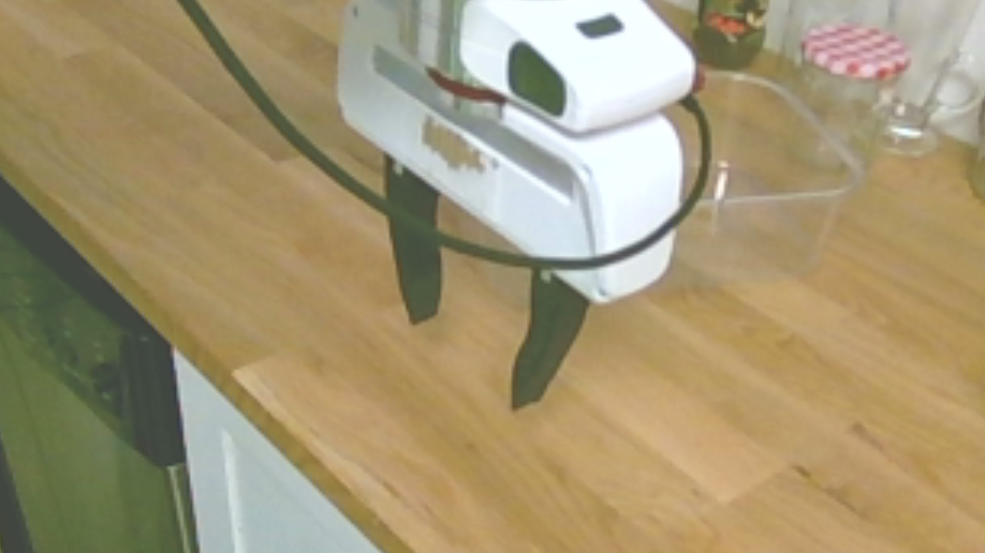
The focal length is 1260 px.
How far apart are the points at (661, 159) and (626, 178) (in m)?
0.021
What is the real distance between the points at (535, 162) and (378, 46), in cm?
11.2
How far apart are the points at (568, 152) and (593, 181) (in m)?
0.019
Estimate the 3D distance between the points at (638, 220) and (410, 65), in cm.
14.2
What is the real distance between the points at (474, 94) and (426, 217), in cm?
11.4
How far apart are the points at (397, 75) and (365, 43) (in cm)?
2.3
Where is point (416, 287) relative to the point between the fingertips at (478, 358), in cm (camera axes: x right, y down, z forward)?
-3.2, -3.7, 0.0
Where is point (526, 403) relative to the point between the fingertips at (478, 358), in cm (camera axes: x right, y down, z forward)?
2.7, 2.2, -3.4
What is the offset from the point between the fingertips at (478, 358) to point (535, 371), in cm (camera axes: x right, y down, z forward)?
3.2, 0.7, -5.0
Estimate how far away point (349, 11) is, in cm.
59.0
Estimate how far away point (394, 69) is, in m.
0.584
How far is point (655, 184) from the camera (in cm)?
51.2
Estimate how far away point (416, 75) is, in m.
0.573
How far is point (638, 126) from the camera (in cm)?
50.6
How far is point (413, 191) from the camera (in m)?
0.617
